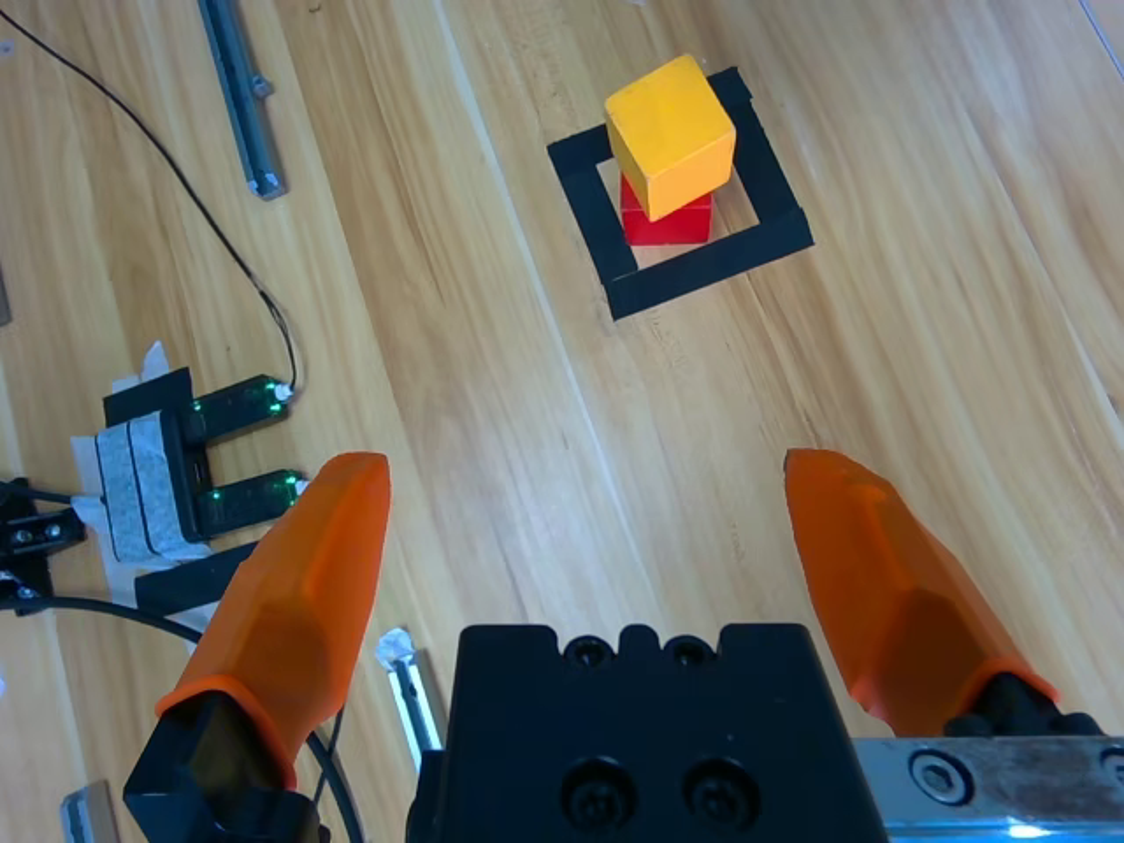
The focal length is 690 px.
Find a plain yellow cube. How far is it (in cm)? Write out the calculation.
Position in the image: (673, 132)
Endpoints: (639, 79), (703, 194)
Size in the image = √((703 − 639)² + (194 − 79)²) = 132 px
Real size ≈ 5.2 cm
Distance = focal length × real size ÷ size in the image = 690 × 5.2 ÷ 132 = 27.2 cm
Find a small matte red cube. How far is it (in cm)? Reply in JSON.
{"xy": [685, 227], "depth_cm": 32.3}
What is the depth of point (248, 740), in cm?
8.6
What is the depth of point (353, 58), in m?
0.384
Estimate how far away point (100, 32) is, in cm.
41.7
